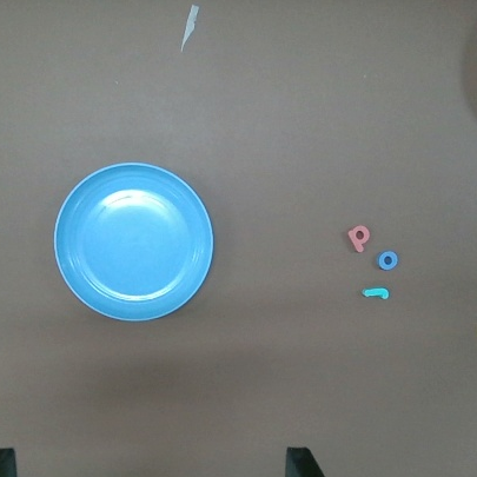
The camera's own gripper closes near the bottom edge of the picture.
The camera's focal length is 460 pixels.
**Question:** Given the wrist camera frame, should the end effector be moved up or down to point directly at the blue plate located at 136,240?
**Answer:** Up.

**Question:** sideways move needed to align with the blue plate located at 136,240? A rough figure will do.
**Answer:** Left: 5 centimeters.

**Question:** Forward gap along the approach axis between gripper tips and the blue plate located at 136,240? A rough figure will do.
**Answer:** About 43 centimeters.

